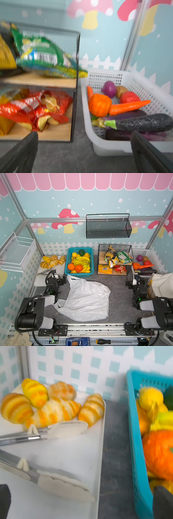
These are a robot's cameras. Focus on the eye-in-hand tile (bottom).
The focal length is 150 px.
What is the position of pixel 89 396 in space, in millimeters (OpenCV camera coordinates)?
(7, -96, 404)

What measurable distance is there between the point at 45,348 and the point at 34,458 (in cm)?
33.0

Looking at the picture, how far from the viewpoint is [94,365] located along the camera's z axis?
0.44 metres

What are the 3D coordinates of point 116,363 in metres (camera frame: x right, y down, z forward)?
(0.092, -0.199, 0.426)

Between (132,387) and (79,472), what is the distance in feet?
0.67

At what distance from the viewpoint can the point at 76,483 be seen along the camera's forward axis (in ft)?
0.78

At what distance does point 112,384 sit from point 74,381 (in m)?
0.13

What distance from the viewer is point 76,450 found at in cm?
31.5

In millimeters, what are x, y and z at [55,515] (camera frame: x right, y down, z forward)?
(-48, 115, 235)

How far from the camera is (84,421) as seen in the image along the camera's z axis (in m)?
0.33

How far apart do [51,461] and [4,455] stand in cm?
8.7

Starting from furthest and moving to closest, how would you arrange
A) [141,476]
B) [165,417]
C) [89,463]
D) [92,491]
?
[165,417]
[89,463]
[92,491]
[141,476]

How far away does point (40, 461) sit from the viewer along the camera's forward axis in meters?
0.29

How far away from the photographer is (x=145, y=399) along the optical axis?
1.150ft

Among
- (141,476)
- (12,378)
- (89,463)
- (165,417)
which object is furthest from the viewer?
(12,378)

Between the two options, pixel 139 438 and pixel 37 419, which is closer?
pixel 139 438

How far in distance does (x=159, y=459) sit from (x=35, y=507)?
0.642 feet

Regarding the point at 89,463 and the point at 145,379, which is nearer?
the point at 89,463

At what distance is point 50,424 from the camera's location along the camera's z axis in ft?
1.04

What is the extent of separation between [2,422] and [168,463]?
33.3cm

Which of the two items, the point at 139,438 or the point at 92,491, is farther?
the point at 92,491

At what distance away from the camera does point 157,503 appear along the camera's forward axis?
97 mm

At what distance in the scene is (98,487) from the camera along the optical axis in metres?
0.26
